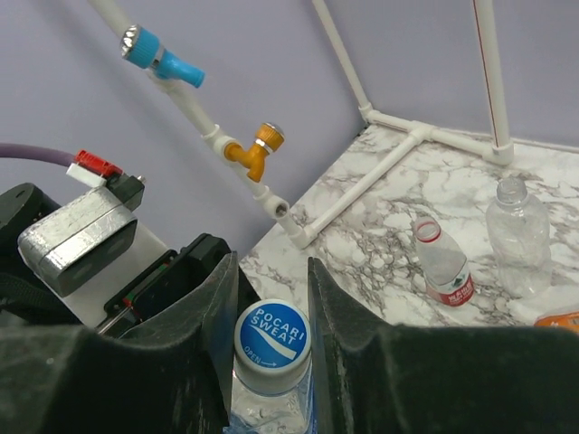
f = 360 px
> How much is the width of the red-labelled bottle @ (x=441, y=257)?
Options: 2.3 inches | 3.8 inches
2.3 inches
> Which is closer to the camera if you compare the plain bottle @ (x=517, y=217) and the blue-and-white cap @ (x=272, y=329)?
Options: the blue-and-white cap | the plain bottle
the blue-and-white cap
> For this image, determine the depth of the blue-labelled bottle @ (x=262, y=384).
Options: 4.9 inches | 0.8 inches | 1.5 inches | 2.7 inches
4.9 inches
